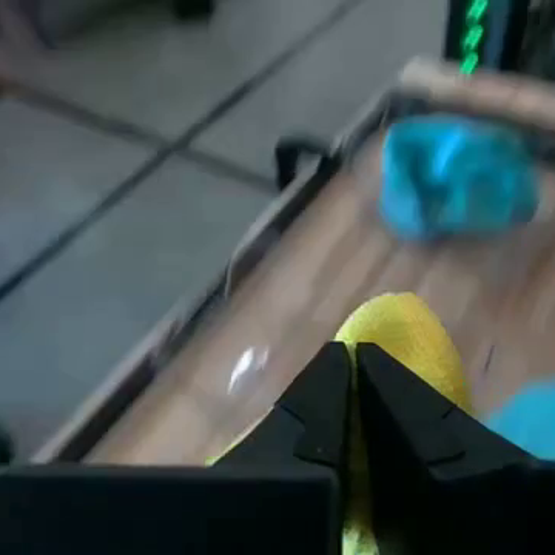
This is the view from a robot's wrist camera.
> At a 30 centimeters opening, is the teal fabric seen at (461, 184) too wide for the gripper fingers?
No.
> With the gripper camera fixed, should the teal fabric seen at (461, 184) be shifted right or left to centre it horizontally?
Left.
